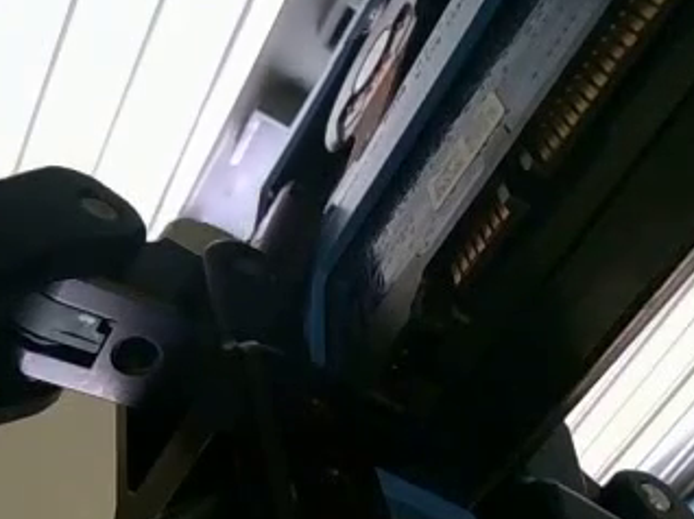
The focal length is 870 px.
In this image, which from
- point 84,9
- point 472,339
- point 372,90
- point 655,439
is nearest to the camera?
point 472,339

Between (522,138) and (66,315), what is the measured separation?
0.058 metres

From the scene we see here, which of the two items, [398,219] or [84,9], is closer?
[398,219]

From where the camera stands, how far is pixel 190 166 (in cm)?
48.0

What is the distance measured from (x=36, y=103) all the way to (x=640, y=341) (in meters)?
0.375

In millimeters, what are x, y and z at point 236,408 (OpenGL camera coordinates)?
(-12, -16, -93)

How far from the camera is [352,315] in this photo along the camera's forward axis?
0.118 m

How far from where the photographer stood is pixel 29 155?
1.574 feet

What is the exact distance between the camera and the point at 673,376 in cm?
53.7

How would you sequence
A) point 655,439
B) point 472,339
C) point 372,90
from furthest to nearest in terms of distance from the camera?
1. point 655,439
2. point 372,90
3. point 472,339

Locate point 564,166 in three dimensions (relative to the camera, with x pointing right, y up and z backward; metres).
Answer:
(0.024, 0.010, -0.096)

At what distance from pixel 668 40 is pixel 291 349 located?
0.058 metres

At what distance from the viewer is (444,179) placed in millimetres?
110

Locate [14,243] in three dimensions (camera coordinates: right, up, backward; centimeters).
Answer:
(-3.7, 0.2, -9.6)

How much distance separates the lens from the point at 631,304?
9.7 centimetres

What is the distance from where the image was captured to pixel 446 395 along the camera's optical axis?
0.106 metres

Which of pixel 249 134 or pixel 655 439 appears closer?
pixel 249 134

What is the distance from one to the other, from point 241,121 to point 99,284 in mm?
366

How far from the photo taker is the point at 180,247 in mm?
124

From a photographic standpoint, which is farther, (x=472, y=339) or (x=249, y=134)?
(x=249, y=134)

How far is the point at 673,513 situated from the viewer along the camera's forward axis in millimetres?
118

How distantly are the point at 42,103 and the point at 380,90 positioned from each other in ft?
1.187
